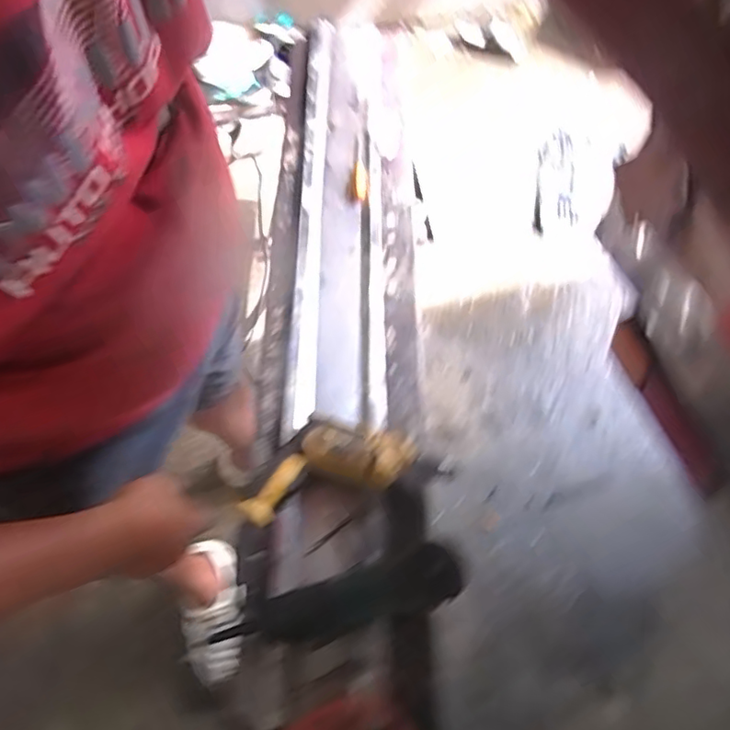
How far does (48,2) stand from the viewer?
0.229 m

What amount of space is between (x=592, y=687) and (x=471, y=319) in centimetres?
90.3

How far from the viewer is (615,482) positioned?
1327mm

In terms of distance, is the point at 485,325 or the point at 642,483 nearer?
the point at 642,483

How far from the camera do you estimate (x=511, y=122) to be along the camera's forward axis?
6.390ft

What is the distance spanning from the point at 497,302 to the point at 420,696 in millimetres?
1099

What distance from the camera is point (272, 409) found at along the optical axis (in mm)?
905

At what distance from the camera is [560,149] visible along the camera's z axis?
5.865ft

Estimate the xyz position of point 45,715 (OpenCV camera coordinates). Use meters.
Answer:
(-0.652, 0.715, 1.180)

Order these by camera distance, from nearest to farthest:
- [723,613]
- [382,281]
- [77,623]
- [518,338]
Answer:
[382,281] < [723,613] < [77,623] < [518,338]

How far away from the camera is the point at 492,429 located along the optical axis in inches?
56.82

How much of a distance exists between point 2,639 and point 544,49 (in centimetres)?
226.2

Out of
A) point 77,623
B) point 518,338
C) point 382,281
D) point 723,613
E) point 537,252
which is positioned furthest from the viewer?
point 537,252

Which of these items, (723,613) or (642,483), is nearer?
(723,613)

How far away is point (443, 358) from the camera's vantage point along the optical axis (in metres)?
1.504

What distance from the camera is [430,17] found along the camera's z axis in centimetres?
200.4

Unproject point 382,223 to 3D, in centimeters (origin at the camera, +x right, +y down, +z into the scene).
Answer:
(3.2, -26.2, 107.5)

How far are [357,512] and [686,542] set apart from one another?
0.815 meters

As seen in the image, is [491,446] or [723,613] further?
[491,446]

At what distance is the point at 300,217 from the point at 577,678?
1.081 metres

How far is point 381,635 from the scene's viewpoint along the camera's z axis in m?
0.754

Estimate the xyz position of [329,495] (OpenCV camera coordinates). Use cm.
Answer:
(-5.1, 18.6, 82.9)

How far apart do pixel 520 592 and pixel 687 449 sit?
72.6cm
